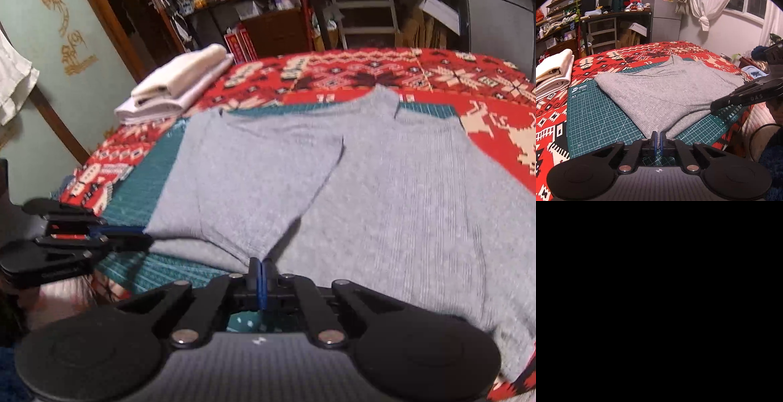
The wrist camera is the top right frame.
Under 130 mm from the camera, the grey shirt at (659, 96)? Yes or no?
No
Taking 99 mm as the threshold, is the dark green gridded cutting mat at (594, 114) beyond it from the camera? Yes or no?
Yes
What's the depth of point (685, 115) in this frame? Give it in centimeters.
Roughly 21.4 cm.
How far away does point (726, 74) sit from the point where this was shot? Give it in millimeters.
The camera is 370 mm from point (726, 74).
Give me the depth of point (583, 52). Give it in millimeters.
The depth is 1295 mm.
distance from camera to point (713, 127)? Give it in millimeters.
Somewhere near 208 mm.
